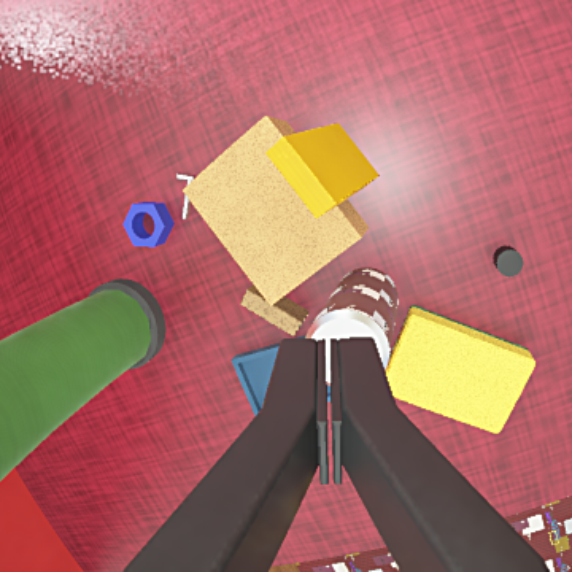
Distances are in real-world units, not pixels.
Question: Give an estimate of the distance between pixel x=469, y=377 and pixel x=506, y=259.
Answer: 4.0 inches

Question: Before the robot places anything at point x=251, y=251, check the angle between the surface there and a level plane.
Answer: 0 degrees

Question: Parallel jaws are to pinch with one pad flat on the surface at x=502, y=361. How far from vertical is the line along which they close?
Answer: 1 degree

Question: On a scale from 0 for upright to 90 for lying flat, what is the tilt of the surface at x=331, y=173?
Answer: 15 degrees

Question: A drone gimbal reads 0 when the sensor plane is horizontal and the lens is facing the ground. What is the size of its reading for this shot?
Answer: 20 degrees

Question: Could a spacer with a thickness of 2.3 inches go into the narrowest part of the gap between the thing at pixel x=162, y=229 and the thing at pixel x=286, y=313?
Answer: Yes

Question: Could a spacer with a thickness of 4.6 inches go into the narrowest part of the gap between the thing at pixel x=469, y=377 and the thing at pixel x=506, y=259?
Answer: No

